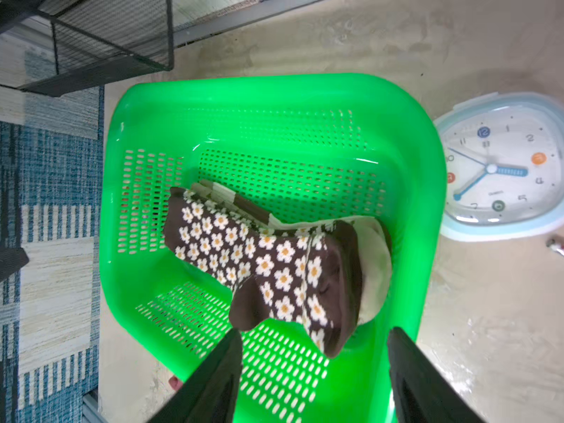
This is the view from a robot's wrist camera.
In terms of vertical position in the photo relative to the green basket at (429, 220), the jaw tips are further down.
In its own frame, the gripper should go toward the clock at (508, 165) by 135 mm right and 39 mm up.
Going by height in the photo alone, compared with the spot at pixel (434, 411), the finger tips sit higher.
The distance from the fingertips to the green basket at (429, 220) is 92 mm.
